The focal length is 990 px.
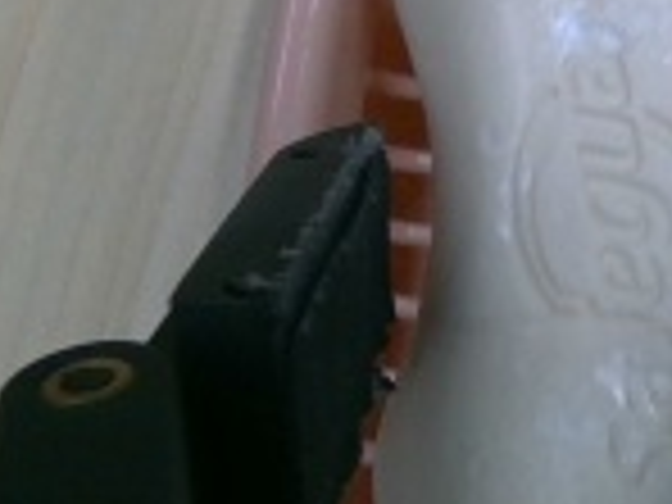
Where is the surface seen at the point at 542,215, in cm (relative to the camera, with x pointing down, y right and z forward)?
(-0.4, 2.1, 9.8)

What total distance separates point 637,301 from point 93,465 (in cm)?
5.4

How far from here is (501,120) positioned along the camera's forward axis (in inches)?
3.90

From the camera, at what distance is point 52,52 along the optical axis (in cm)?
16.3

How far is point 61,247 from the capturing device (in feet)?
0.534

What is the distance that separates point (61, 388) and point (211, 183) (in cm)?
8.7

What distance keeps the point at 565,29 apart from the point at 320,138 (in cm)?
2.7

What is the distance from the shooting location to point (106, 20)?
0.527ft

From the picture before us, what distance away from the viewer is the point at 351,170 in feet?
0.298

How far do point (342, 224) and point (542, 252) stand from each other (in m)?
0.024

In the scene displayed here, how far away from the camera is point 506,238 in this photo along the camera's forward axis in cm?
9.9

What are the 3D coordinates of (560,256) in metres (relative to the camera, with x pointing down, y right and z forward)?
(0.001, 0.023, 0.097)

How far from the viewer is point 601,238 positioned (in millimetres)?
96

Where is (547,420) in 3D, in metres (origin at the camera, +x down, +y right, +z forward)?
(0.017, 0.021, 0.098)

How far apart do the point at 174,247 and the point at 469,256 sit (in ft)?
0.221

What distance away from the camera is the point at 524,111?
9.8 centimetres

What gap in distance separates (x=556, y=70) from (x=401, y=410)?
0.127 ft

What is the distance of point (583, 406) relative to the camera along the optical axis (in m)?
0.097
